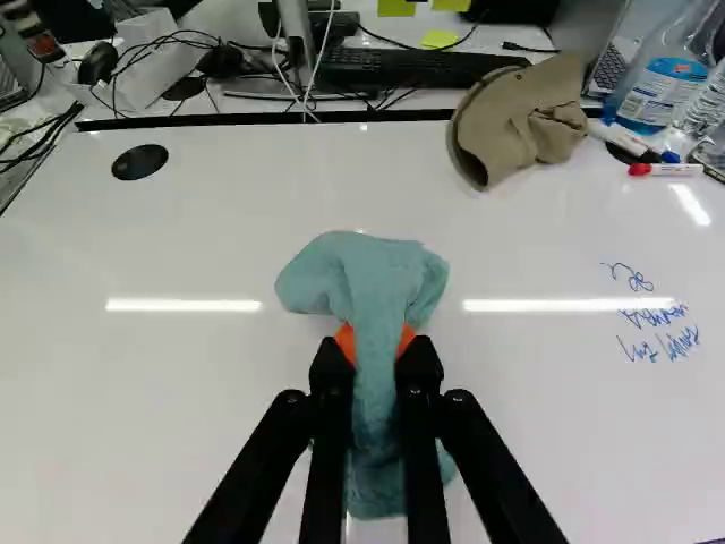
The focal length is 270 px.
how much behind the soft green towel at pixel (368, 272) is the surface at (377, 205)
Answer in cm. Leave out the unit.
24

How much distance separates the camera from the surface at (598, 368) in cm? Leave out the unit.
28

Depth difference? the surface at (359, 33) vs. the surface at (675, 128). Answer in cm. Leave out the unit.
19

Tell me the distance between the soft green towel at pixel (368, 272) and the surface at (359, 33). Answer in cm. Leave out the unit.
79

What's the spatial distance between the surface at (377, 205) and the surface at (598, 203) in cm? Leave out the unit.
32

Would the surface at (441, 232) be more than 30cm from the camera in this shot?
yep

